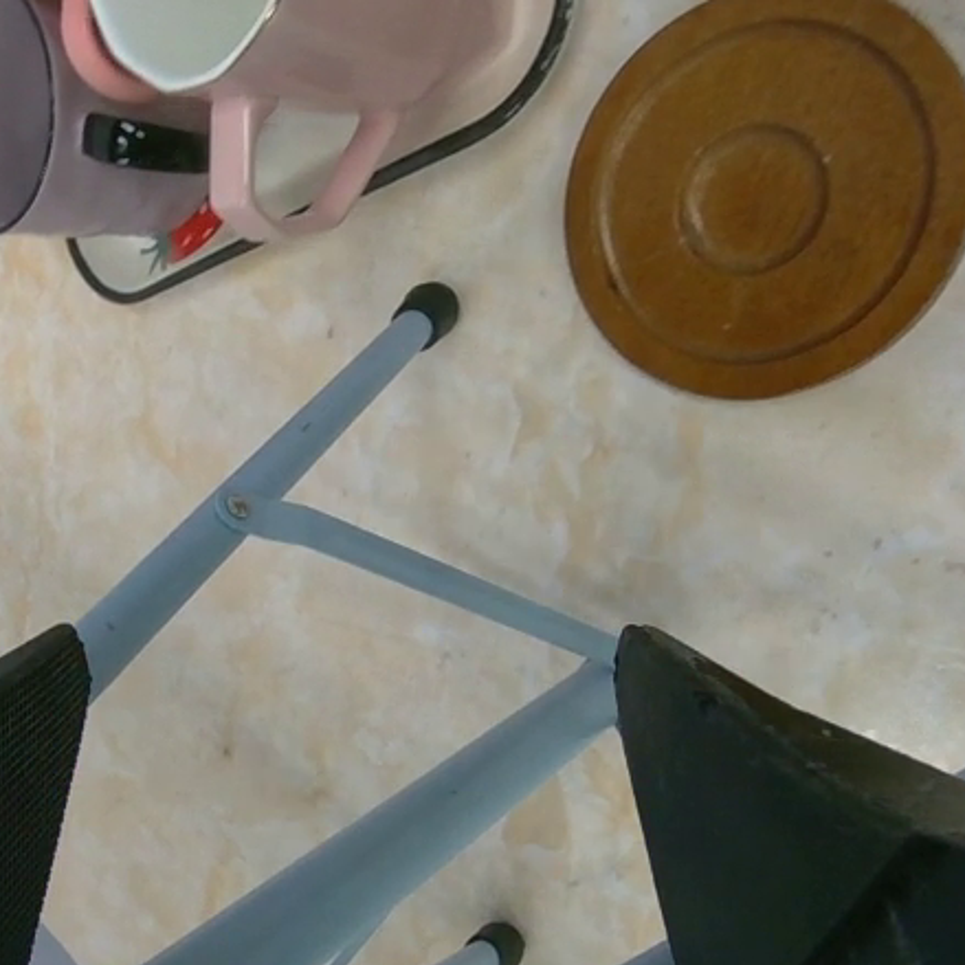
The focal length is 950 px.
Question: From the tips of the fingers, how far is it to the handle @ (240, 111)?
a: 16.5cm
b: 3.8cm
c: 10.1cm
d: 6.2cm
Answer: a

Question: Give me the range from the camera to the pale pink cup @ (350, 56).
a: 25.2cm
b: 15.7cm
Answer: a

